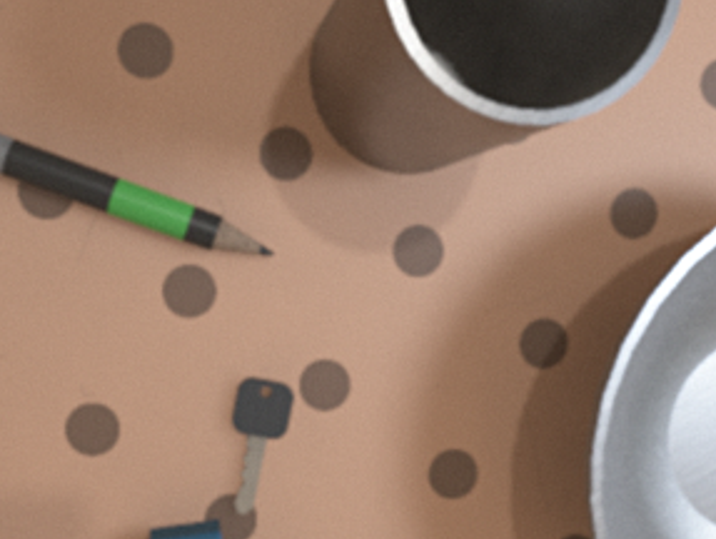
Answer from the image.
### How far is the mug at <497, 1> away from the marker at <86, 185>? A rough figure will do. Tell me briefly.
About 15 cm, straight-line.

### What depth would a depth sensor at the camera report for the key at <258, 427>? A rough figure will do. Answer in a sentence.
I'd say 30 cm.

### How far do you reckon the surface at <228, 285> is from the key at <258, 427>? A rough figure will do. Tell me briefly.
~5 cm

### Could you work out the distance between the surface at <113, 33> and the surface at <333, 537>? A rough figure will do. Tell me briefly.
Roughly 19 cm.

